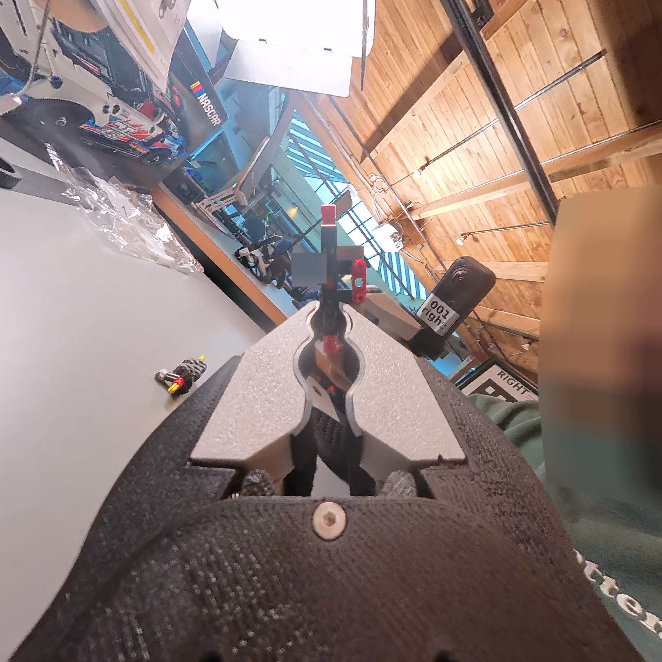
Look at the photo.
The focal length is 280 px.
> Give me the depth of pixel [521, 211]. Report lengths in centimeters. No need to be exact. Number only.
333
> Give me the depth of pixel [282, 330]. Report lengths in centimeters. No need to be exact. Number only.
11
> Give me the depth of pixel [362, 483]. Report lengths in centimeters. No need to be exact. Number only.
40
